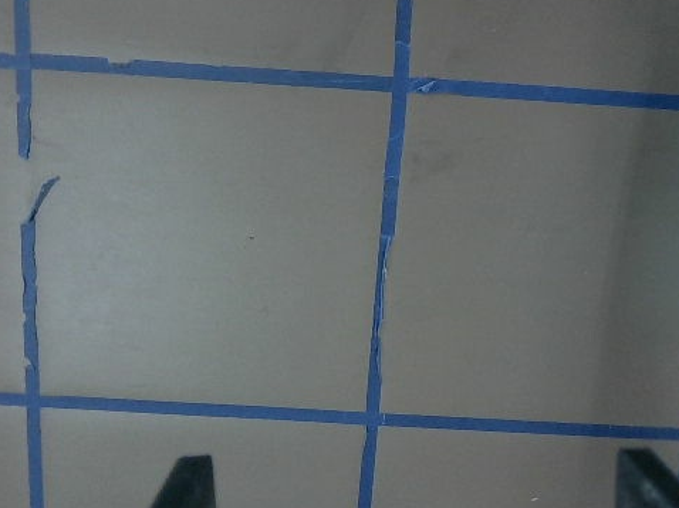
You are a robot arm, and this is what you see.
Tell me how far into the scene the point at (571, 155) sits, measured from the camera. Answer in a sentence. The estimated depth of the point at (571, 155) from the camera is 43.7 cm.
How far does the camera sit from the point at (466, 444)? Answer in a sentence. The distance from the camera to the point at (466, 444) comes out to 49.4 cm.
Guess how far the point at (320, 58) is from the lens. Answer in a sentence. The point at (320, 58) has a depth from the camera of 42.6 cm.
